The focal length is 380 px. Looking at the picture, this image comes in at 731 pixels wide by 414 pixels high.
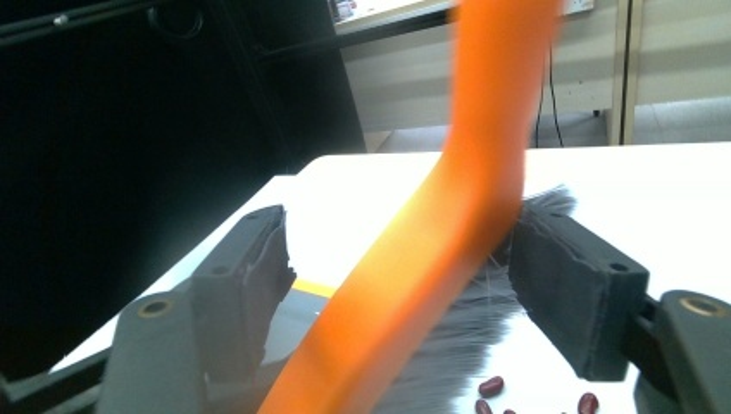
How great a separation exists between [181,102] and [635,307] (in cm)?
146.4

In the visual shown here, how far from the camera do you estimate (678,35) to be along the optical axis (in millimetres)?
1095

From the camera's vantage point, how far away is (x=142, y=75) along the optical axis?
120.4 centimetres

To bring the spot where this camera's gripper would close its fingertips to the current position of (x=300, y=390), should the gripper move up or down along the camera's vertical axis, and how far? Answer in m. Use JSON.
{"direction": "down", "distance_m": 0.034}

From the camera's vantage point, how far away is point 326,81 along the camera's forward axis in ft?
4.149

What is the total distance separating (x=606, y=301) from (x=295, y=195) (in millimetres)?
462

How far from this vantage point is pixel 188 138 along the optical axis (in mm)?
1330

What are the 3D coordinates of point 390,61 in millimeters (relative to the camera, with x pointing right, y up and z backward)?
(103, 581, -1500)

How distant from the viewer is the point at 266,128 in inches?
59.40

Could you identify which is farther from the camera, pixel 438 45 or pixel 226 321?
pixel 438 45

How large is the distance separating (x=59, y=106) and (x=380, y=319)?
132.1 cm

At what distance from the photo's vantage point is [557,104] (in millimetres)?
1335

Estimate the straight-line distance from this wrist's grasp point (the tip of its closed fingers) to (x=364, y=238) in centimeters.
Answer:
27.3

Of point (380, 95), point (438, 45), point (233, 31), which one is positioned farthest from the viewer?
point (380, 95)

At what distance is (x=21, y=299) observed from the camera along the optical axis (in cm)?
98.9

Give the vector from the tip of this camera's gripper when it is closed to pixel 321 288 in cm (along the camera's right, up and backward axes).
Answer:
(-4.7, -6.7, -21.9)

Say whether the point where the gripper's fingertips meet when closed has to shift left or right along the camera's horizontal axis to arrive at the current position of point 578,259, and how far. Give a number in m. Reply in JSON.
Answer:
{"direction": "right", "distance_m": 0.033}

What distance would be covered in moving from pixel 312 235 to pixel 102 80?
109.6 centimetres

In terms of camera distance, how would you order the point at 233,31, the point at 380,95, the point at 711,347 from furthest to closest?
the point at 380,95 > the point at 233,31 > the point at 711,347

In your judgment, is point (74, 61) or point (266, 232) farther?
point (74, 61)

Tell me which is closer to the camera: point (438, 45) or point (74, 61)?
point (74, 61)

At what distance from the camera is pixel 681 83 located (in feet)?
3.798

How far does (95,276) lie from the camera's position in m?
1.120

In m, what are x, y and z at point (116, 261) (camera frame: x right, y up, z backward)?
(-0.777, -0.173, -1.164)

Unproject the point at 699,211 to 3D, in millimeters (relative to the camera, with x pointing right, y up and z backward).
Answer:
(254, -4, -283)

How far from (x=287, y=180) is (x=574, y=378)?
43.9 centimetres

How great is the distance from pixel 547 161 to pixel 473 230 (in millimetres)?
393
